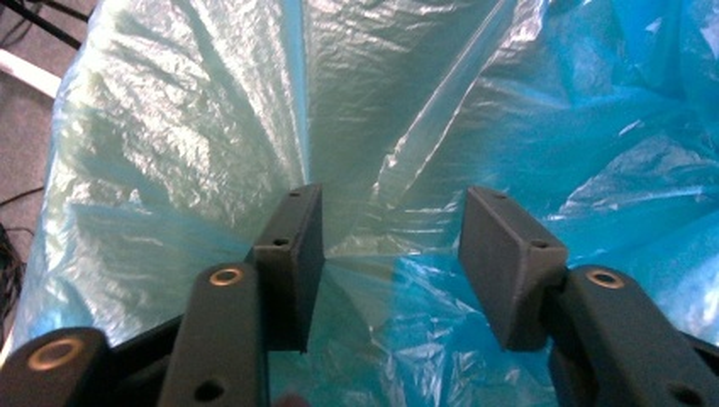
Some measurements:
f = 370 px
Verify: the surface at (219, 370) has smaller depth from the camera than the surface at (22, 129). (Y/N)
Y
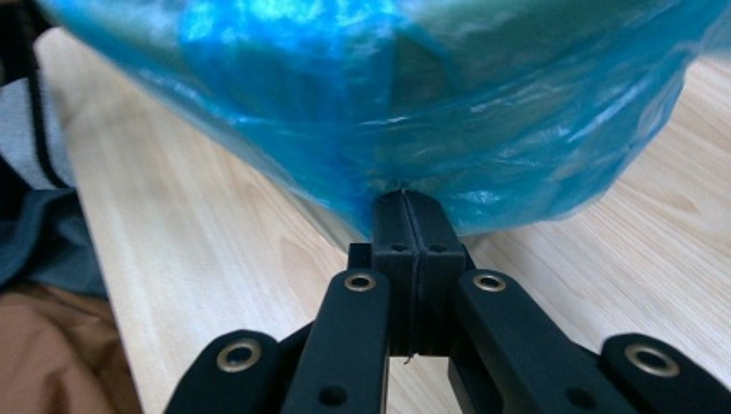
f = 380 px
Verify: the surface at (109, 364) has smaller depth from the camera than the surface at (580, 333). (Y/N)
N
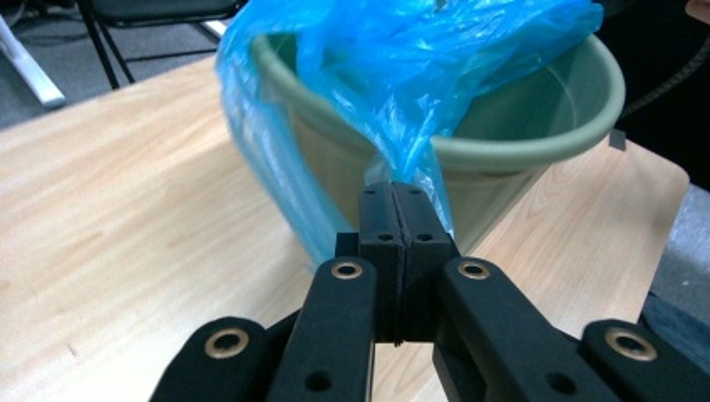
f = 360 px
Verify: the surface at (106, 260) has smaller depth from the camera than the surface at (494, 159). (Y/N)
N
